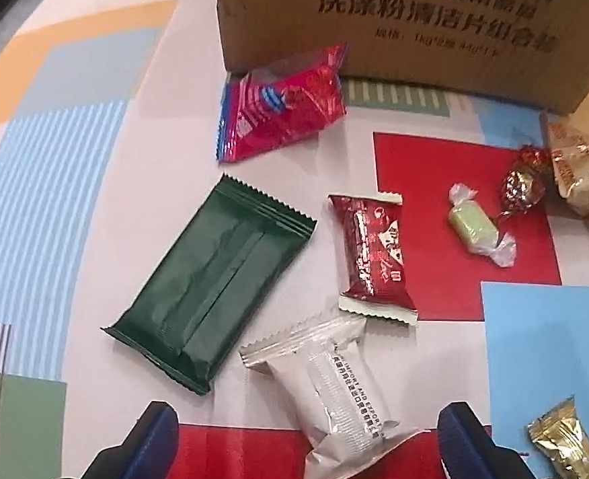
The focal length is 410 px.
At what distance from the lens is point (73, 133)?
0.738 ft

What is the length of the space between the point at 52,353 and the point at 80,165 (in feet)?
0.35

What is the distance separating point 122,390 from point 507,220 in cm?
20.1

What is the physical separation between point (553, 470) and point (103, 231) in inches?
9.55

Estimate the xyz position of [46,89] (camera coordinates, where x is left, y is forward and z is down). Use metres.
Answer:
(0.178, 0.248, -0.115)

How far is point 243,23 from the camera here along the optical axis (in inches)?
7.75

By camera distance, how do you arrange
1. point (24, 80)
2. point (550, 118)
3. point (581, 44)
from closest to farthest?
1. point (581, 44)
2. point (550, 118)
3. point (24, 80)

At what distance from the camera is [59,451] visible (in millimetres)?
143

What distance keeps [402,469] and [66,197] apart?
8.39 inches

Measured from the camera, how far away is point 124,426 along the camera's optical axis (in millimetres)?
150

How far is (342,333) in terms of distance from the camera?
0.502 ft

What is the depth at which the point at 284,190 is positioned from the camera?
20.0 centimetres

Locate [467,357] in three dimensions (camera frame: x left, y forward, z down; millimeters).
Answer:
(-75, 162, 49)

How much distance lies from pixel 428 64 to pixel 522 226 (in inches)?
4.13

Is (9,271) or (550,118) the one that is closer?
(9,271)

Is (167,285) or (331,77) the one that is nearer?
(167,285)

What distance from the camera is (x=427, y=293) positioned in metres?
0.18

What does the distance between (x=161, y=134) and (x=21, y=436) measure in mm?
173

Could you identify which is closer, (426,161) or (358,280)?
(358,280)

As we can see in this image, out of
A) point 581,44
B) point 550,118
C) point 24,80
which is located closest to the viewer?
point 581,44

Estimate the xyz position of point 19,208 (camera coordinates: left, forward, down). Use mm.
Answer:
(158, 202, -23)

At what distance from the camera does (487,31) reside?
18.7 centimetres

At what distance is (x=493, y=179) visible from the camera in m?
0.21
